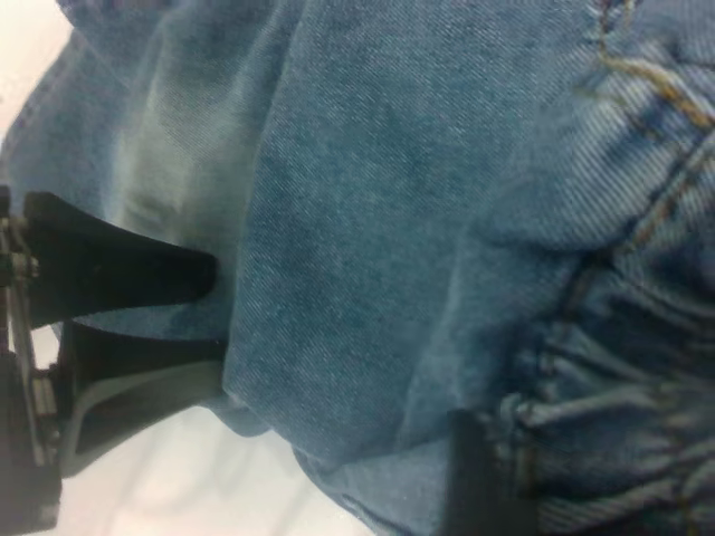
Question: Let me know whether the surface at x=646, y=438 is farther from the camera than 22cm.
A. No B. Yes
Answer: A

